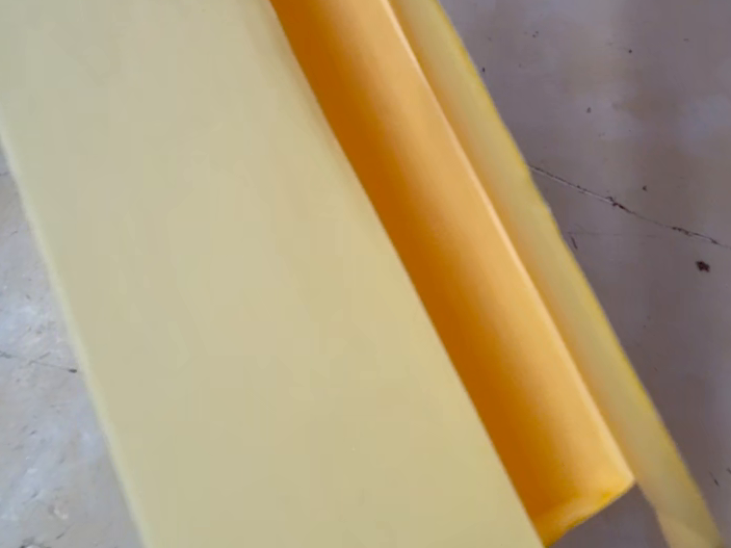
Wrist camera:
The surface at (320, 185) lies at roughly 9.7 centimeters from the camera.
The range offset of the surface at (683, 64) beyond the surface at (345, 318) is 12.6 centimeters.
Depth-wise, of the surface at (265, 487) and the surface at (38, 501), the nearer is the surface at (265, 487).
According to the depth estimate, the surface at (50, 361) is 20.1 centimeters from the camera.
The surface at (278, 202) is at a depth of 9.7 centimeters.
